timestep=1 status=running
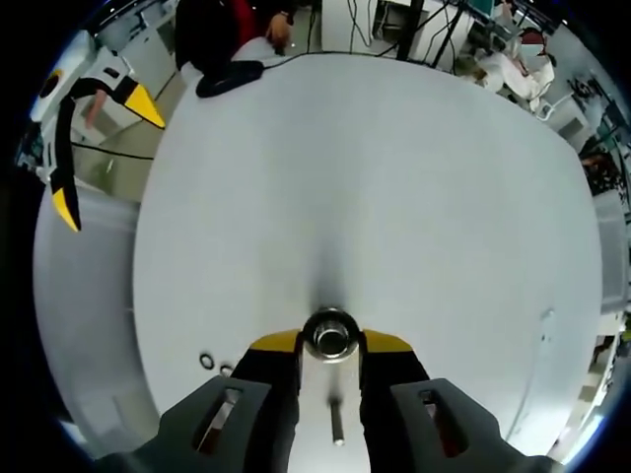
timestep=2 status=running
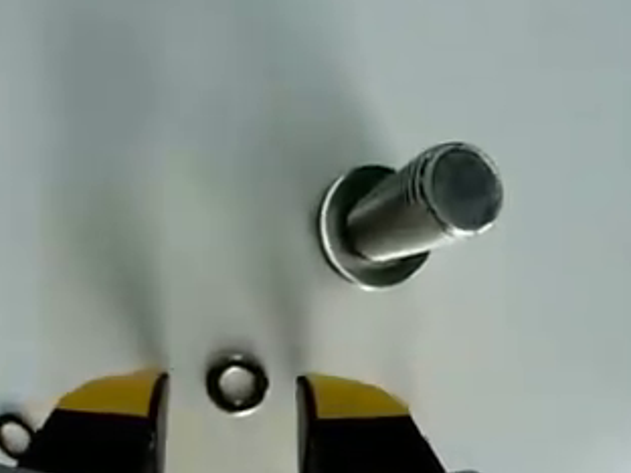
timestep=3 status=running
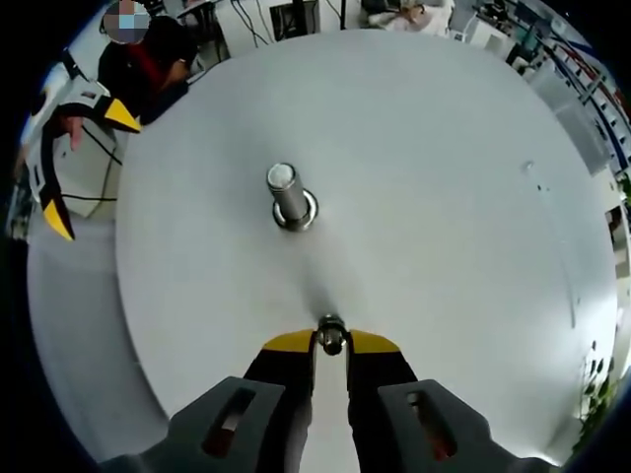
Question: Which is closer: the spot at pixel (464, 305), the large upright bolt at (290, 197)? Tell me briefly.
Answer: Closer: the large upright bolt at (290, 197)

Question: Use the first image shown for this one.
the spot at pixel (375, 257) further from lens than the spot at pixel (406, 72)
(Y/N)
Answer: N

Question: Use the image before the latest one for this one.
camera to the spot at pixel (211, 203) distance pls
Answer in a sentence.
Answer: I'd say 13.3 cm.

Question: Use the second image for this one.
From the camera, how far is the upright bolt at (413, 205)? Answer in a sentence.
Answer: The depth is 8.2 cm.

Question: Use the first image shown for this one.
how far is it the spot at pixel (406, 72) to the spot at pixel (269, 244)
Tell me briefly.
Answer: ~33.5 cm

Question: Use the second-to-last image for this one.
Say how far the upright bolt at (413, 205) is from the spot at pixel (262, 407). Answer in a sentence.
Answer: The distance is about 8.3 cm.

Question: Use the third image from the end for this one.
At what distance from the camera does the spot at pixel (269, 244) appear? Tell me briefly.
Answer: Looks like 18.6 cm.

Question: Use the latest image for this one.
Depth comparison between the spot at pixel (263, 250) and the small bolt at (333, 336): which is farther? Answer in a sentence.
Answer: The spot at pixel (263, 250) is the more distant one.

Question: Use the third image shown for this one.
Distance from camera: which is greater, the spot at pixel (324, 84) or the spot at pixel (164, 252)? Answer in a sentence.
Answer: The spot at pixel (324, 84) is the more distant one.

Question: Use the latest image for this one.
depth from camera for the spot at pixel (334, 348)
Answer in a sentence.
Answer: I'd say 11.9 cm.

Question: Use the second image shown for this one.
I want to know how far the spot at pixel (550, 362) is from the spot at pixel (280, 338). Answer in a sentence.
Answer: I'd say 11.1 cm.

